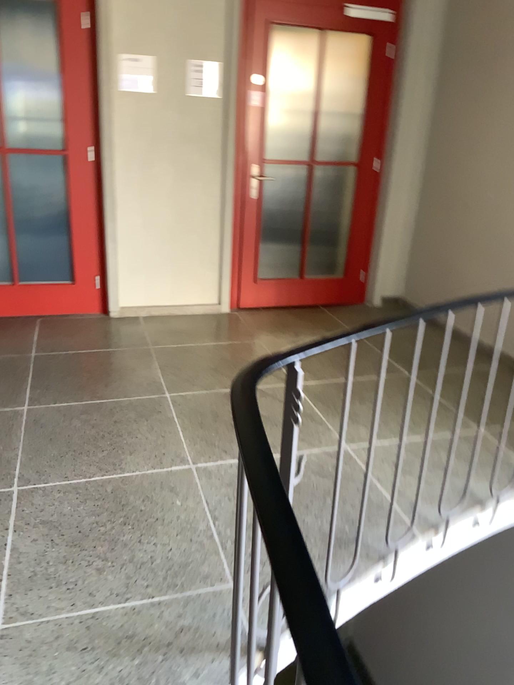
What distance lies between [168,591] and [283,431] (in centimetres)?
77

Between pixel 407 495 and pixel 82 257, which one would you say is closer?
pixel 407 495

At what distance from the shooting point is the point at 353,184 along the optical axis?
4527 millimetres

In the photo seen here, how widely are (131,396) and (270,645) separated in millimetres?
1910

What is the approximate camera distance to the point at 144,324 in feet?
13.2

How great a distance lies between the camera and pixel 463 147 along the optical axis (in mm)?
3980

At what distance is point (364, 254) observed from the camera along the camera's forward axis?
4.59m

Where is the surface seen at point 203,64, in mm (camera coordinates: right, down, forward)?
(-354, -1789, 3719)

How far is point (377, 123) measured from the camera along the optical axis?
4.25m

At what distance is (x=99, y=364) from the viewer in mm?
3316

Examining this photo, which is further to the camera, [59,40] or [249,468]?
[59,40]

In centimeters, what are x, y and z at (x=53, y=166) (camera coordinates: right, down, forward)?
(-134, -114, 376)

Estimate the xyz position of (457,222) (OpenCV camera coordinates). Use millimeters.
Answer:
(1410, -837, 4059)

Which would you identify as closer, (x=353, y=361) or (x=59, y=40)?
(x=353, y=361)

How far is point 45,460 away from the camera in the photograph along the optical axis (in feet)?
7.87

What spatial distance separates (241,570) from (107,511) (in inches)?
46.4

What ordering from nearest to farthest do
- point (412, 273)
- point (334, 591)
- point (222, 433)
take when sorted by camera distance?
1. point (334, 591)
2. point (222, 433)
3. point (412, 273)

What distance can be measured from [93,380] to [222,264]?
1.50 meters

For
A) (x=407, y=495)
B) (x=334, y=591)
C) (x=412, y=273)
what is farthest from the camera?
(x=412, y=273)

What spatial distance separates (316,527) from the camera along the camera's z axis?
2.11 metres

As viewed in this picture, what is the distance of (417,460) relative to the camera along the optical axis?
97.1 inches

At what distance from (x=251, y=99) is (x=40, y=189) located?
60.8 inches

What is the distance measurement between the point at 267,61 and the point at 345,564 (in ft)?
11.0
